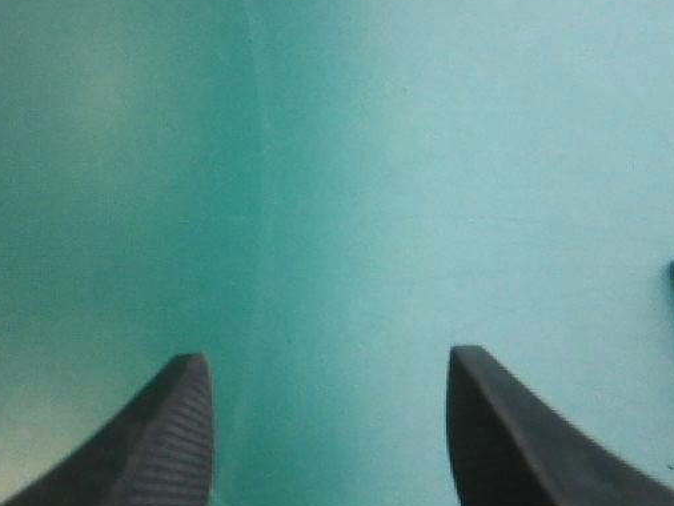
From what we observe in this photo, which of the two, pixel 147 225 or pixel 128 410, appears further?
pixel 147 225

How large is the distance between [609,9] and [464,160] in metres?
0.121

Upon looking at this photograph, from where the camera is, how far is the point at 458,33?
0.352 metres

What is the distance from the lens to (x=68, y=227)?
0.321 metres

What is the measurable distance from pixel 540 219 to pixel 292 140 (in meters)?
0.129

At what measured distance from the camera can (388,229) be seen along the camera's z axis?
0.323m

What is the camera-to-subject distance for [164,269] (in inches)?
12.42

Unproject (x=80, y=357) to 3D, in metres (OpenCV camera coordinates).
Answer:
(-0.118, 0.048, 0.304)

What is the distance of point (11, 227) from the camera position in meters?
0.320

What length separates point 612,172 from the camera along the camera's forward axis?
0.332 m

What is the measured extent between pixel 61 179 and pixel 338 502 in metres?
0.203

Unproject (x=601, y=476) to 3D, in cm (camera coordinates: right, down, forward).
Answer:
(3.0, 2.5, 7.7)

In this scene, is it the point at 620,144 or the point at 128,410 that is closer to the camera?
the point at 128,410

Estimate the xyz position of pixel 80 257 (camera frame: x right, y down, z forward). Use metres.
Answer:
(-0.124, 0.002, 0.316)

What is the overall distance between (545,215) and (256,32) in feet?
0.586

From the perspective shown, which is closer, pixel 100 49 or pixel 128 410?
pixel 128 410

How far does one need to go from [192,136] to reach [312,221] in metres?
0.077

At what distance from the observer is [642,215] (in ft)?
1.072

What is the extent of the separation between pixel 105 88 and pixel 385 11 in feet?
0.509

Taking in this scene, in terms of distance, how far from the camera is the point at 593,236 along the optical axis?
323 mm

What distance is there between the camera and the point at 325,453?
0.969ft
